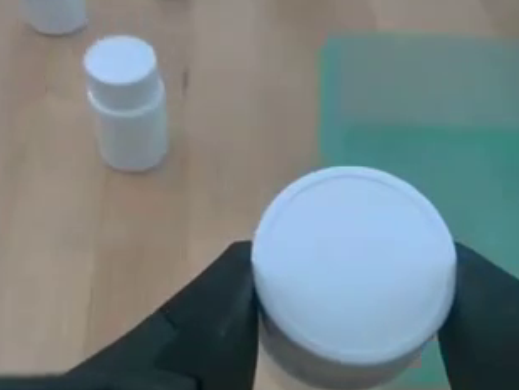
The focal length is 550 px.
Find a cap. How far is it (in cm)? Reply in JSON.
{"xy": [355, 263], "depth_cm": 9.3}
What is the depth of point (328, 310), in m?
0.09
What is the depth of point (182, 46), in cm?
38.3
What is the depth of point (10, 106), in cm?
33.5
